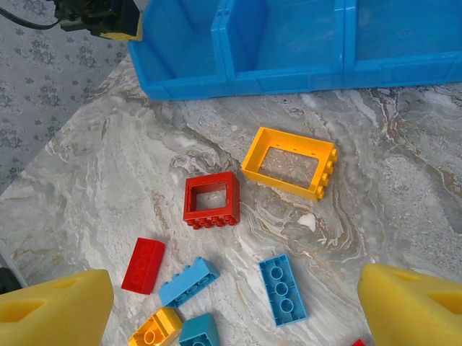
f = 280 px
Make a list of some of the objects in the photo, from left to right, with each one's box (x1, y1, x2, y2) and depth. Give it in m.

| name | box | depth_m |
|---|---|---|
| red toy brick | [121, 238, 165, 295] | 0.343 |
| yellow toy brick | [128, 307, 183, 346] | 0.301 |
| blue plastic bin | [128, 0, 462, 100] | 0.531 |
| blue toy brick | [159, 257, 220, 308] | 0.306 |
| blue toy brick | [179, 313, 220, 346] | 0.282 |
| red toy brick | [183, 172, 240, 229] | 0.330 |
| yellow toy brick | [242, 128, 338, 200] | 0.335 |
| blue toy brick | [259, 254, 308, 327] | 0.280 |

